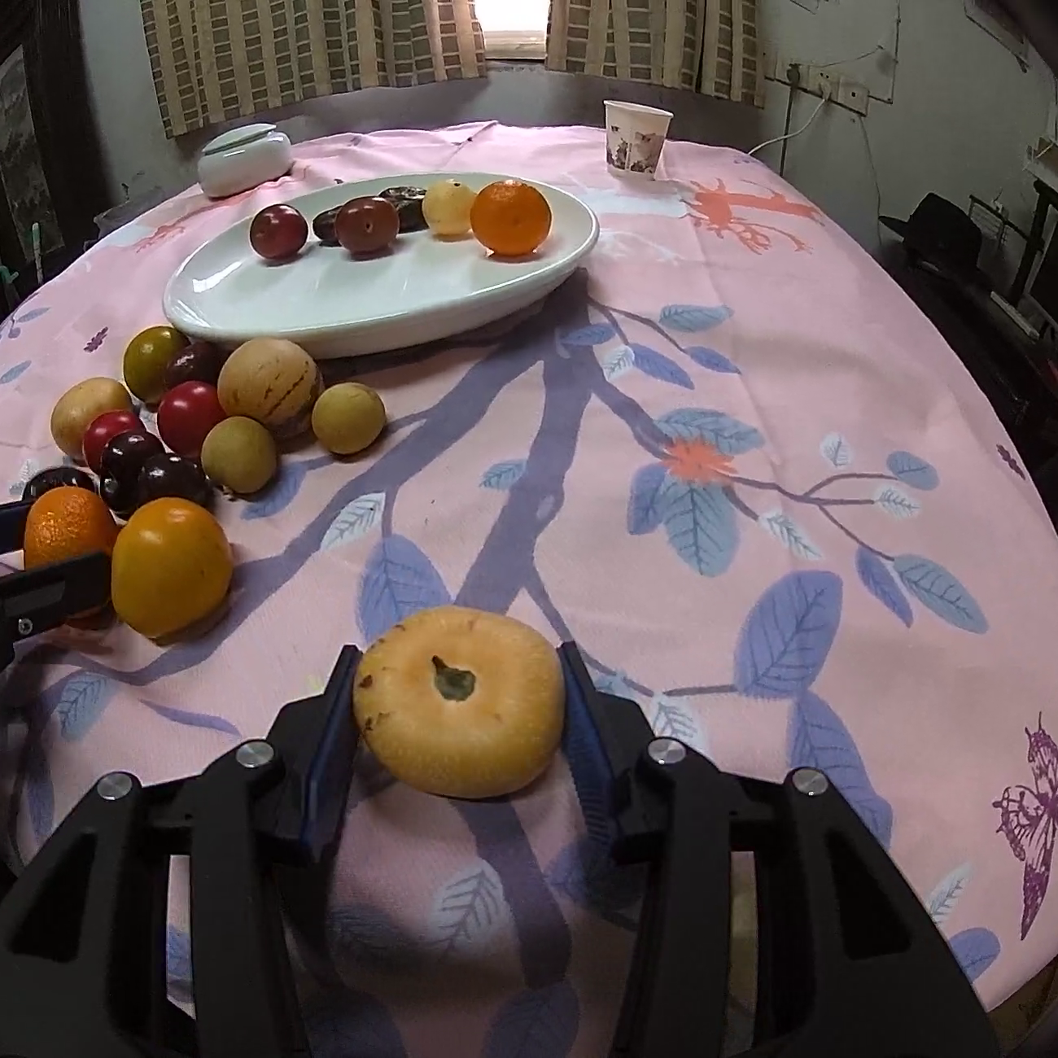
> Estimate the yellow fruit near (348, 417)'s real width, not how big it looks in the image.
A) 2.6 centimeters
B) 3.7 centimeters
A
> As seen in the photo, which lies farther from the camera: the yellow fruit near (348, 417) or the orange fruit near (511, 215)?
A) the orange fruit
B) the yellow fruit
A
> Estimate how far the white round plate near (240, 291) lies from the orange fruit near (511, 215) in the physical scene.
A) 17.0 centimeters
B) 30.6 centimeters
A
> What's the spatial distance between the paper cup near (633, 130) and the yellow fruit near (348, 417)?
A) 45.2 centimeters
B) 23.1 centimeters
A
